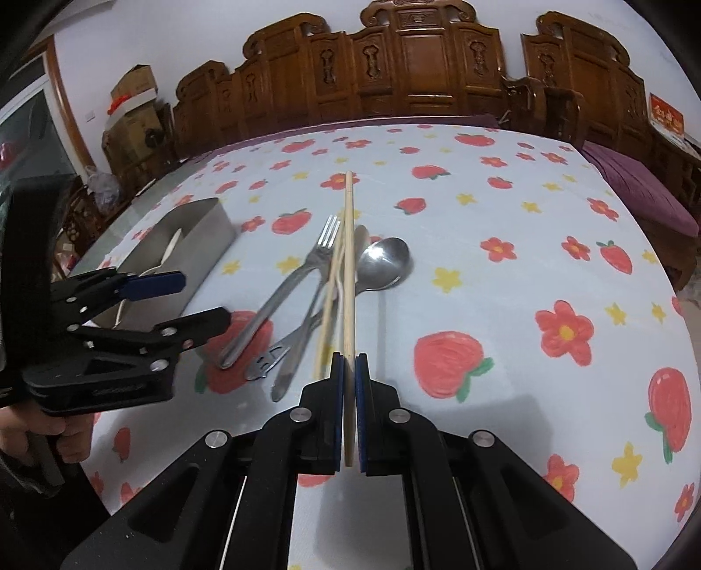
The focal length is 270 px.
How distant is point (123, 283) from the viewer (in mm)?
148

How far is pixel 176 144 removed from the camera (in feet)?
4.98

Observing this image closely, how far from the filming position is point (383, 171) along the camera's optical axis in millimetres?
361

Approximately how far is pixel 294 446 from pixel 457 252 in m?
0.21

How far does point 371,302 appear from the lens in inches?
8.19

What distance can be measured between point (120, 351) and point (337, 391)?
0.345 feet

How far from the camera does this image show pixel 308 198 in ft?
1.13

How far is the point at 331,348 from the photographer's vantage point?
0.19m

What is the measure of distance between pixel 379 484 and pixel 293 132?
133.9cm

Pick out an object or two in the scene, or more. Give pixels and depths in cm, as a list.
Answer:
- chopstick (349, 262): 15.1 cm

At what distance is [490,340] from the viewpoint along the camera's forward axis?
6.50 inches

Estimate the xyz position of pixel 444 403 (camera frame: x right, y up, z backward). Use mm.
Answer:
(57, -64, -146)

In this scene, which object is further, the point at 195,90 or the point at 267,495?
the point at 195,90

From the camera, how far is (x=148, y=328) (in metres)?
0.21

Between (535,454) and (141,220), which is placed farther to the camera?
(141,220)

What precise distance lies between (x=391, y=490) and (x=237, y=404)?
11.9 centimetres

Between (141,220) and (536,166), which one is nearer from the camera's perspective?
(536,166)

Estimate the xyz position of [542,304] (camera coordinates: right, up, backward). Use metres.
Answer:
(0.152, -0.006, -0.172)
